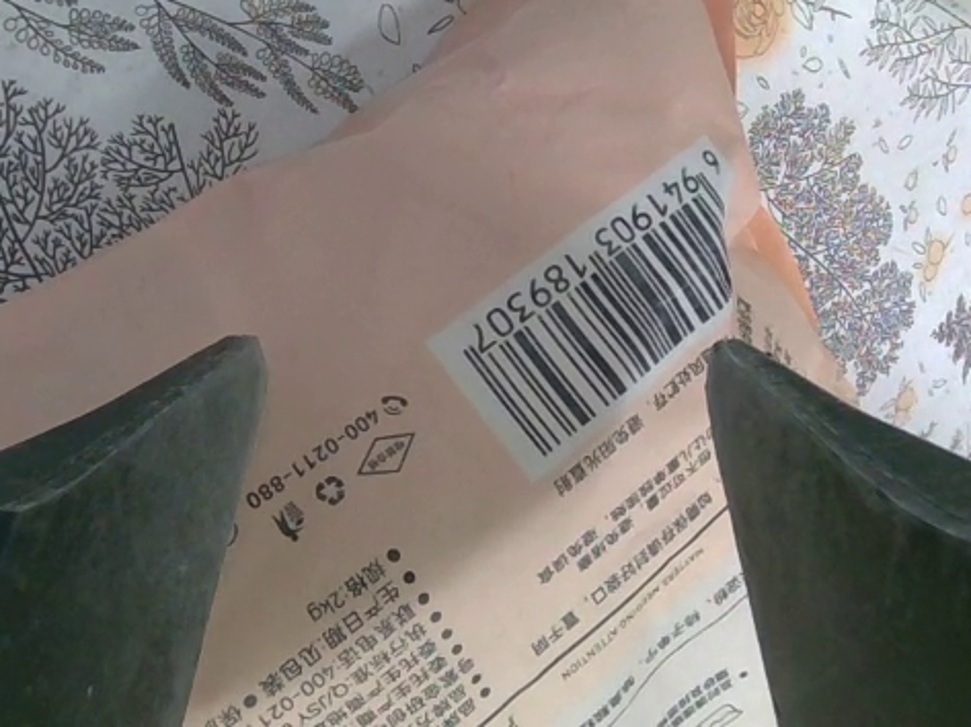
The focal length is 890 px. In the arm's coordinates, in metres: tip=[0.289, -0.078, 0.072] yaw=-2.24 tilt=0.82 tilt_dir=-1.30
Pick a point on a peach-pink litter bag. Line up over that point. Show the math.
Peach-pink litter bag: at (485, 265)
Where the gripper would land: (469, 344)
Gap right in the image ≈ 0.007 m
Gap up in the image ≈ 0.012 m
Image right, in the arm's axes = (cos(yaw), sin(yaw)) = (cos(-2.24), sin(-2.24)) = (-0.620, -0.784)
Image up, in the arm's axes = (-sin(yaw), cos(yaw)) = (0.784, -0.620)
Move = gap right × image right + gap up × image up = 0.007 × (-0.620, -0.784) + 0.012 × (0.784, -0.620) = (0.005, -0.013) m
New position = tip + move = (0.289, -0.078) + (0.005, -0.013) = (0.294, -0.091) m
Distance to move = √(0.005² + (-0.013)²) = 0.014 m
Lined up to begin with (within 0.02 m)? 0.014 < 0.02, so yes
